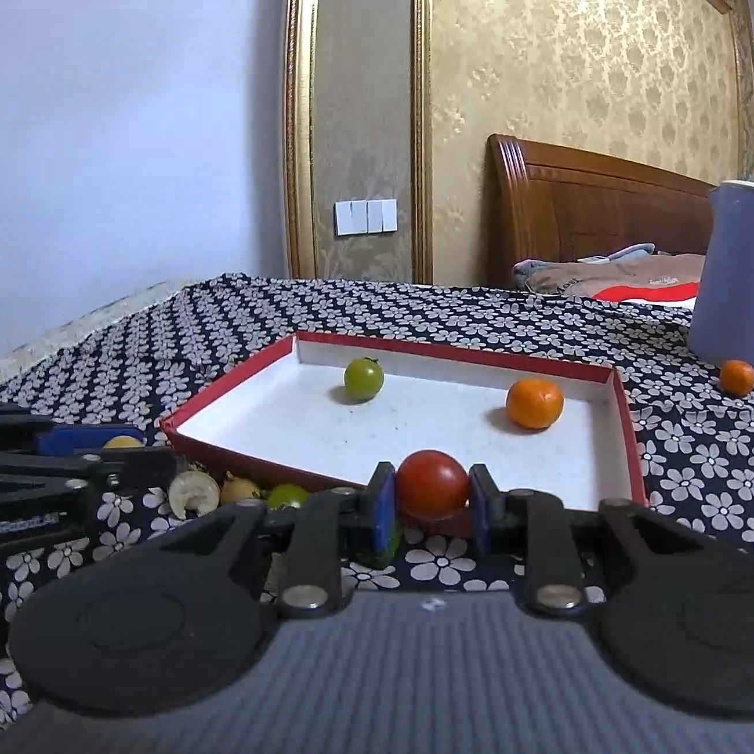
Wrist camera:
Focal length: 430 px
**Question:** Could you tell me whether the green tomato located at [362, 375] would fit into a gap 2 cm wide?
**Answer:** no

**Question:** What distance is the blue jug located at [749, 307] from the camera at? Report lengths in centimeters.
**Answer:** I'd estimate 40.9 cm.

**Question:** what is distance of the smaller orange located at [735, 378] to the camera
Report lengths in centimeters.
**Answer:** About 37.4 cm.

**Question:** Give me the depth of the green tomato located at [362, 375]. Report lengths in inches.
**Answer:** It's about 14.3 in away.

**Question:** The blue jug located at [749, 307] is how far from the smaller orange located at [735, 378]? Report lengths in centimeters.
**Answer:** Just about 10.6 cm.

